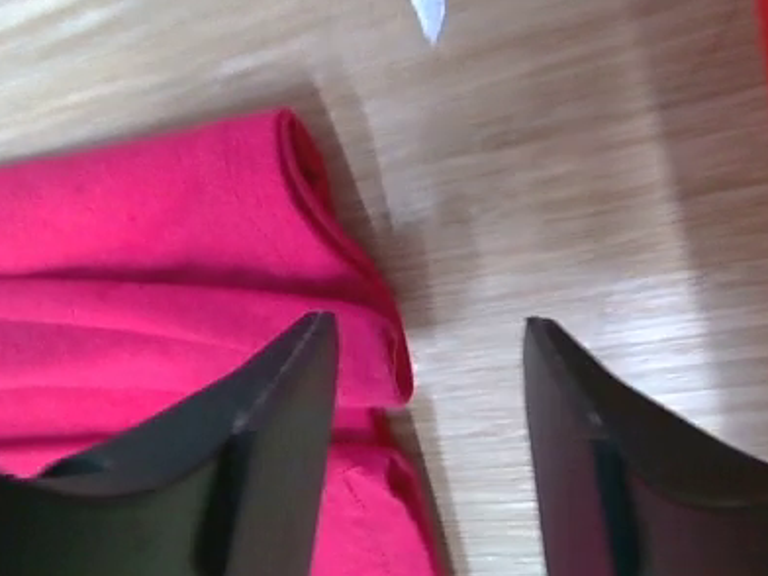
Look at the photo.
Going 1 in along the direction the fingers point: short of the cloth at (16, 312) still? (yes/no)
yes
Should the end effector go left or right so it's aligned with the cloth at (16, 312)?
left
